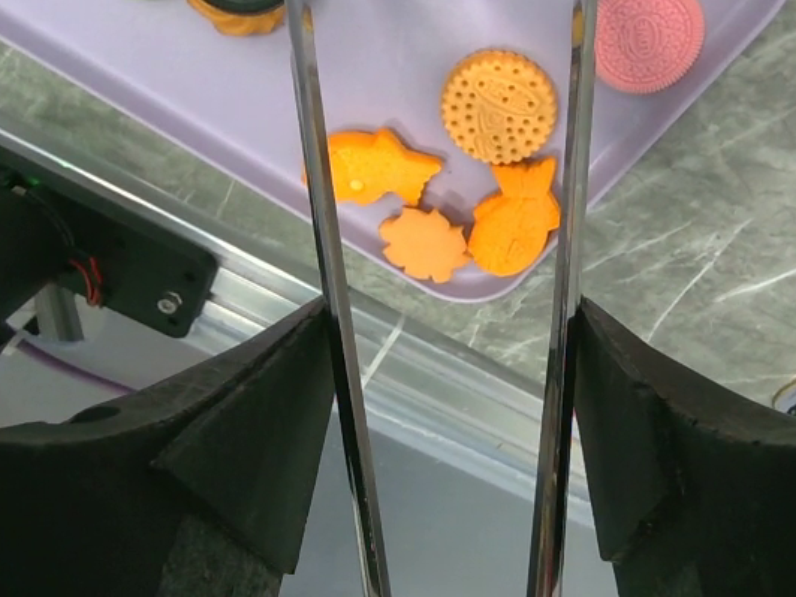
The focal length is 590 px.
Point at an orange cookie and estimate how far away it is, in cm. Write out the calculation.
Position in the image: (500, 103)
Edge pixels: (444, 85), (551, 128)
Size in the image = sqrt((551 - 444)^2 + (128 - 85)^2) = 115 px
True size: about 4.7 cm
Depth = focal length * true size / size in the image = 590 * 4.7 / 115 = 24.1 cm
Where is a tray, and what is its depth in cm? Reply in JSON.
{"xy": [407, 3], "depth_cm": 23.2}
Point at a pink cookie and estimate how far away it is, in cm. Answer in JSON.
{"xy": [650, 23], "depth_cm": 22.1}
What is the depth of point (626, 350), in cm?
10.5
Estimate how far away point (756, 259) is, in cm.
28.2
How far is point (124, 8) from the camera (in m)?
0.248
